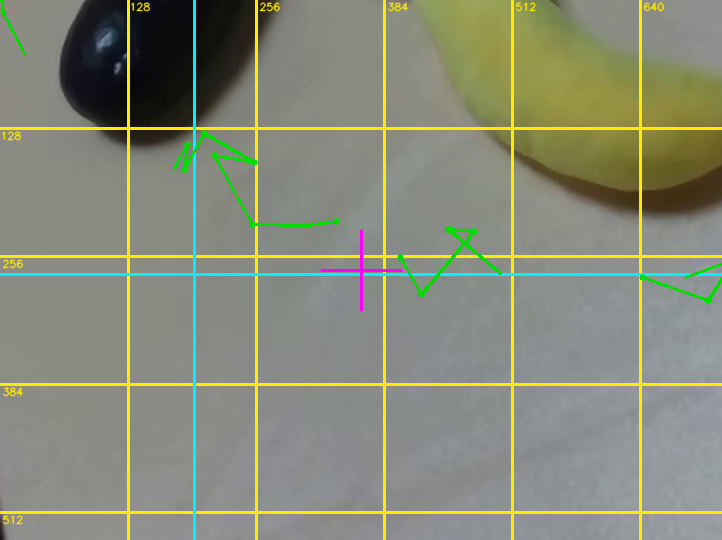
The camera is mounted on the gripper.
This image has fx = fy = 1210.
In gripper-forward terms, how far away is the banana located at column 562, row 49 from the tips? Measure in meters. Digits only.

0.281

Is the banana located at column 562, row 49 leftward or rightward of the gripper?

right

